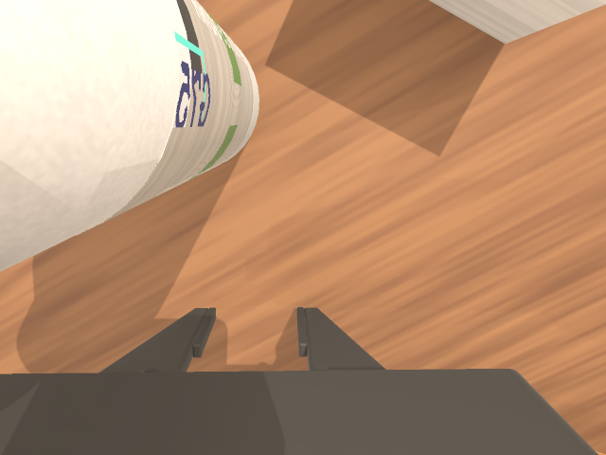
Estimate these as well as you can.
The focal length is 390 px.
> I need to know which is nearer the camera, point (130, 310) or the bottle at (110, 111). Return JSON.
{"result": "bottle at (110, 111)"}
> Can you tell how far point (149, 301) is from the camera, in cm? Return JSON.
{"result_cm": 13.8}
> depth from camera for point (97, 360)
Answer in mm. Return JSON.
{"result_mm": 144}
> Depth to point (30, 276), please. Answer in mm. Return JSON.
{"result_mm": 136}
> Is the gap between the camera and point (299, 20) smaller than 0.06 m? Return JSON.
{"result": false}
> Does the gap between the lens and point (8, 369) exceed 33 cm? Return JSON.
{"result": false}
